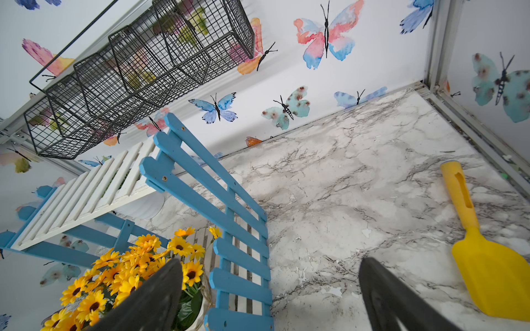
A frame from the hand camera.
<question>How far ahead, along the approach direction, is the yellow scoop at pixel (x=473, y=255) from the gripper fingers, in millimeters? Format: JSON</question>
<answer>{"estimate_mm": 110}</answer>
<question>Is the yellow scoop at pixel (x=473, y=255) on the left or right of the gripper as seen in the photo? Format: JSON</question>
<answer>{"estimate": "right"}</answer>
